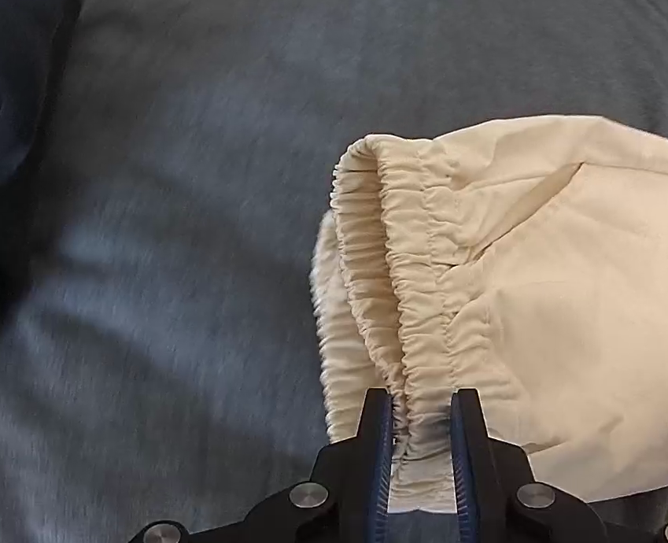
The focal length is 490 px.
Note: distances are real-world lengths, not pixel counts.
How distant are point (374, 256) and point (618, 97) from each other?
0.278 metres

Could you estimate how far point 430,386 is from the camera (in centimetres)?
12.8

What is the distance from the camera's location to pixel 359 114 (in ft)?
0.770

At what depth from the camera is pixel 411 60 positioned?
260 mm

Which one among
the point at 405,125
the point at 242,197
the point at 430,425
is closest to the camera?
the point at 430,425

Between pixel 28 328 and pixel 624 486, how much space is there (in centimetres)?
23.7

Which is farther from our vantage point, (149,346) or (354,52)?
(354,52)

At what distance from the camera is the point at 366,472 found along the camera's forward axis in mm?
84

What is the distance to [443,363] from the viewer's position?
0.431 ft

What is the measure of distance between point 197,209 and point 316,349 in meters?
0.076

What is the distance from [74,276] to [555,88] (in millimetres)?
299

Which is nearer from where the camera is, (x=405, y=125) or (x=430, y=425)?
(x=430, y=425)

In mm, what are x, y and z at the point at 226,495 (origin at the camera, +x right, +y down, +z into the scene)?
(-40, 78, 156)

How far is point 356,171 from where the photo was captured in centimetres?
16.0

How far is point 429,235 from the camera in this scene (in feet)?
0.492

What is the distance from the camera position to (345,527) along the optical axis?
2.83 inches

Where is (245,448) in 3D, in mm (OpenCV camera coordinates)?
(-33, 62, 164)

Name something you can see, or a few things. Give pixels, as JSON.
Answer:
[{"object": "cream pants", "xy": [584, 299]}]
